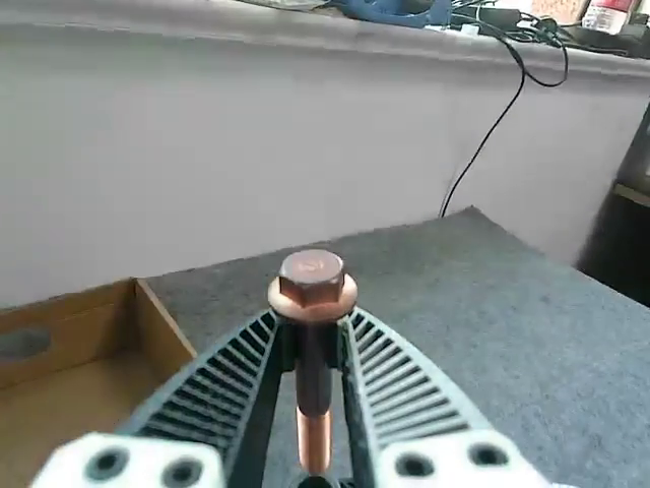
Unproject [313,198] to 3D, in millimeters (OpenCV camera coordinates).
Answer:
(-13, -52, 542)

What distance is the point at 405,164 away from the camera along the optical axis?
0.605m

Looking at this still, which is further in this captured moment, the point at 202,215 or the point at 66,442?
the point at 202,215

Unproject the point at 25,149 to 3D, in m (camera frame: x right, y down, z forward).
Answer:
(-0.231, -0.072, 0.354)

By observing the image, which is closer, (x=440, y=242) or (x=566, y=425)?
(x=566, y=425)

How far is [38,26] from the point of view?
0.321 m

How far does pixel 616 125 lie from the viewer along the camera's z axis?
0.893 m

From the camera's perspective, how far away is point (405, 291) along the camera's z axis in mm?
519

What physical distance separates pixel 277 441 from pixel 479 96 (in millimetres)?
514

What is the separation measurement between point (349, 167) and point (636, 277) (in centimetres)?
103.5

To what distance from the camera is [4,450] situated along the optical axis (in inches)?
11.19

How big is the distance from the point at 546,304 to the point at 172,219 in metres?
0.431

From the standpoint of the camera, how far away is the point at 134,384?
343mm

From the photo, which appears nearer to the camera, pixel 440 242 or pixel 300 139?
pixel 300 139

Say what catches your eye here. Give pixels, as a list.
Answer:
- bolt [313, 284]

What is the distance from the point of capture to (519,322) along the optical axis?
1.641 feet

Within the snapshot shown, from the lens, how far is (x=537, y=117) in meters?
0.726

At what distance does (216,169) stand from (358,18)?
19.6 centimetres
